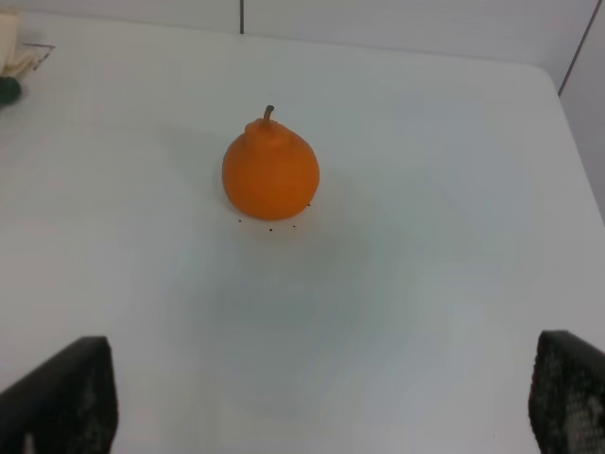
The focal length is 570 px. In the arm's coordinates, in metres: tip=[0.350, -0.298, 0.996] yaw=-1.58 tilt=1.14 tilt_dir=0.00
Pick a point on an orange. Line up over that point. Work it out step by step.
Orange: at (271, 173)
Going straight down, the gripper lands: below the image
Error right in the image: about -0.021 m
Error up in the image: about 0.285 m
Image right, in the arm's axes = (cos(yaw), sin(yaw)) = (cos(-1.58), sin(-1.58)) = (-0.009, -1.000)
Image up, in the arm's axes = (-sin(yaw), cos(yaw)) = (1.000, -0.009)
Move = error right * image right + error up * image up = -0.021 * (-0.009, -1.000) + 0.285 * (1.000, -0.009) = (0.285, 0.018) m
Target = tip + move = (0.350, -0.298) + (0.285, 0.018) = (0.635, -0.280) m
Distance to move = sqrt(0.285^2 + 0.018^2) = 0.286 m
Lined up before moving (within 0.02 m)? 0.286 >= 0.02, so no
